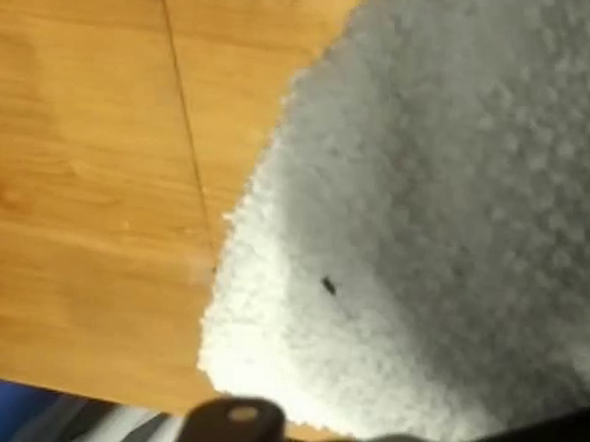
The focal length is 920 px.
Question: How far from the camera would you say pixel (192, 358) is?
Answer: 62.6 cm

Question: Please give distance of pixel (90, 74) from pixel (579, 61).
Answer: 40.5 cm

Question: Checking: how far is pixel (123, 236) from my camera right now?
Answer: 57.5 cm

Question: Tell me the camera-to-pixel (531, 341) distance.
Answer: 14.3 cm

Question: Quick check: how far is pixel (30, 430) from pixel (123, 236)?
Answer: 95.0 cm

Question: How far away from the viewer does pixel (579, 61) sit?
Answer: 13.2 cm

